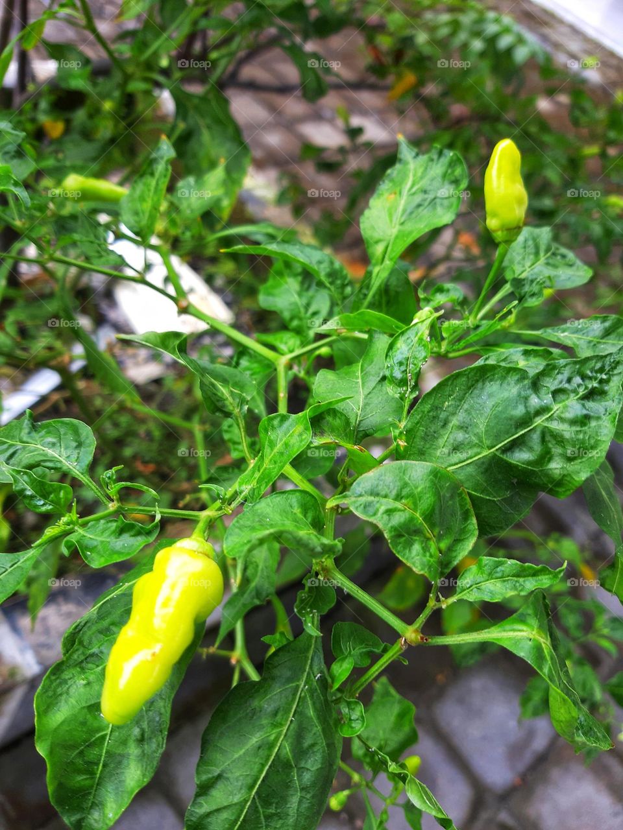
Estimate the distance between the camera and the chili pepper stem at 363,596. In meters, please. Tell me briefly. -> Approximately 0.27m.
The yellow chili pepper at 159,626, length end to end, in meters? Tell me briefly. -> I'd say 0.06m.
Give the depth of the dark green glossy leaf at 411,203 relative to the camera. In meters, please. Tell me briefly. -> Approximately 0.35m.
